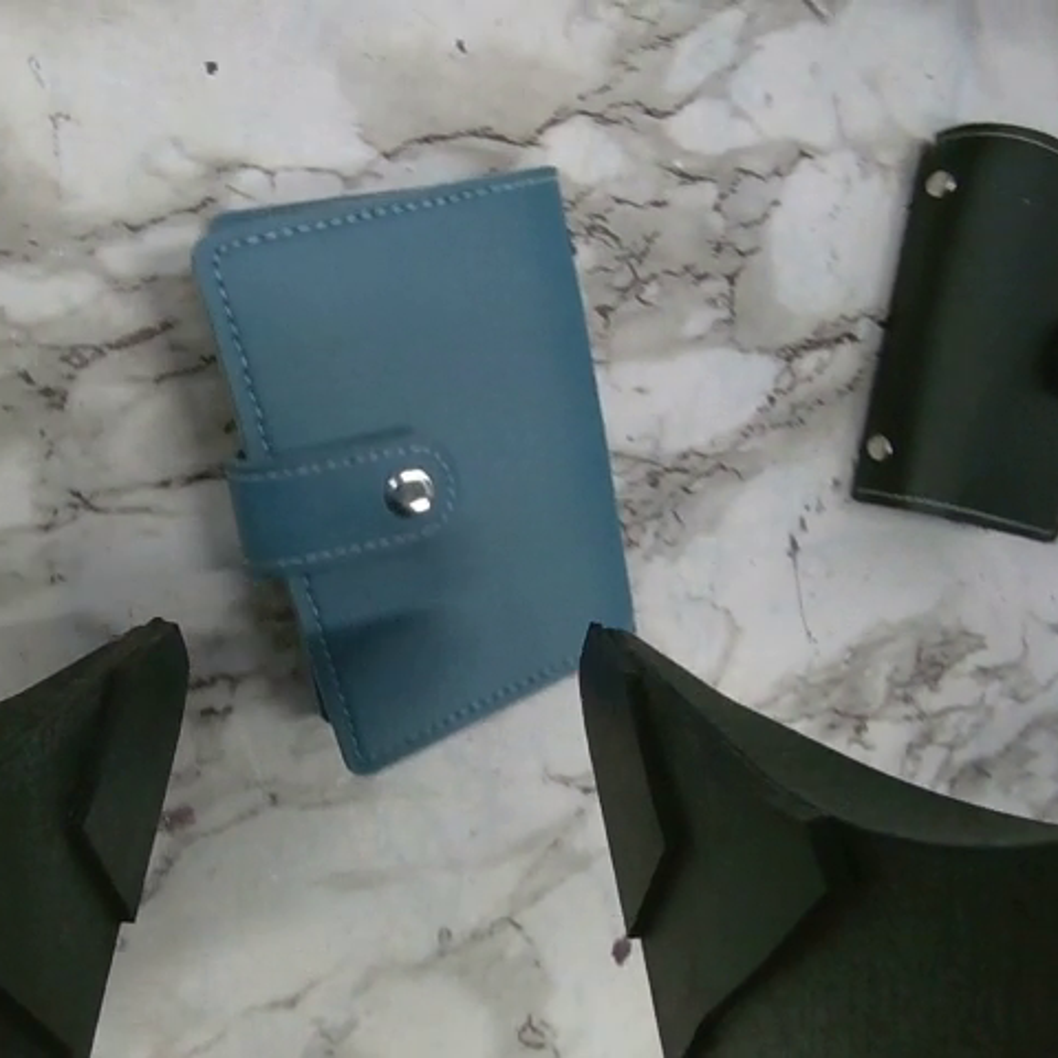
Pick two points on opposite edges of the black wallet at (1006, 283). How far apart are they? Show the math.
Actual size ≈ 10.5 cm
Edge pixels: (957, 521), (1038, 132)
Size in pixels = √((1038 − 957)² + (521 − 132)²) = 397 px
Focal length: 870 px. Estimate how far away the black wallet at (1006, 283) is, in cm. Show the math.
Distance = focal length × actual size / size in pixels = 870 × 10.5 / 397 = 23.0 cm
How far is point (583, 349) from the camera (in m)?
0.18
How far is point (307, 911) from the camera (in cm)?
19.1
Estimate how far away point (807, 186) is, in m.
0.23
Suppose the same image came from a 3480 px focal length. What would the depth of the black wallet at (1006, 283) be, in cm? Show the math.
Distance = focal length × actual size / size in pixels = 3480 × 10.5 / 397 = 92.0 cm
